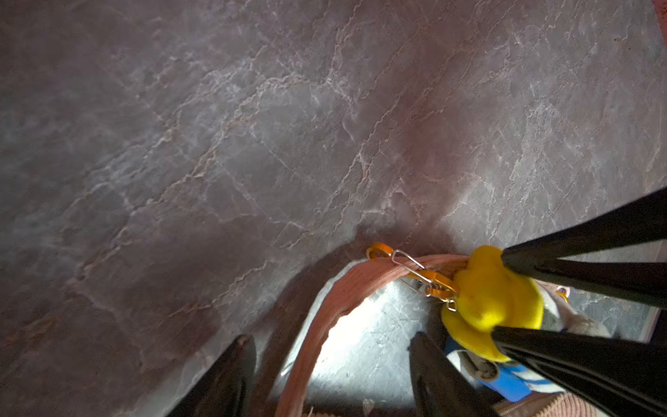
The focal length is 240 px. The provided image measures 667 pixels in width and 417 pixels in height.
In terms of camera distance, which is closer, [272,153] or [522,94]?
[272,153]

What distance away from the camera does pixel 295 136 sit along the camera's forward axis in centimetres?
13.0

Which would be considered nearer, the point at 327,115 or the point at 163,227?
the point at 163,227

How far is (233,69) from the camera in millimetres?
119

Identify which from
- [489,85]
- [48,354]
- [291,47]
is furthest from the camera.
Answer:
[489,85]

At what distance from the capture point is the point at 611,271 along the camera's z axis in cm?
11.2

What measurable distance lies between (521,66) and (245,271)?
0.887 feet

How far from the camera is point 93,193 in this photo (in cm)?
9.6

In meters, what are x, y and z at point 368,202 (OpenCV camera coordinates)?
(0.021, -0.003, 0.146)

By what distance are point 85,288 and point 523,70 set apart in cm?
32.4

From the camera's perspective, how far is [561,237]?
0.357 feet

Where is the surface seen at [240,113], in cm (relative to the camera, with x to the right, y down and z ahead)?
(-4.6, -4.4, 11.9)

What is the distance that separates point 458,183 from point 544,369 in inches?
4.30

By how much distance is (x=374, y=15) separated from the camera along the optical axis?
0.504 feet

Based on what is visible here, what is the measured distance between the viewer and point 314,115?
13.4 cm

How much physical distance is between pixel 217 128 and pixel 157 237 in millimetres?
53

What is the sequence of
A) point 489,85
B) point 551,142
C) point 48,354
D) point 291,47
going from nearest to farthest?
1. point 48,354
2. point 291,47
3. point 489,85
4. point 551,142

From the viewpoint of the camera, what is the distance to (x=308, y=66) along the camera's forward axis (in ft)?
0.441

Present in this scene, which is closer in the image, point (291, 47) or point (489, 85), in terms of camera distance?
point (291, 47)

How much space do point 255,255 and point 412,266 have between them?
81mm

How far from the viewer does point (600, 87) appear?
26.7 centimetres

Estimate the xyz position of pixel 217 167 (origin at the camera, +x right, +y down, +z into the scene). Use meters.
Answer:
(-0.055, -0.018, 0.114)

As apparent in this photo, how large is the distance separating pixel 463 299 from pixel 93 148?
186 mm
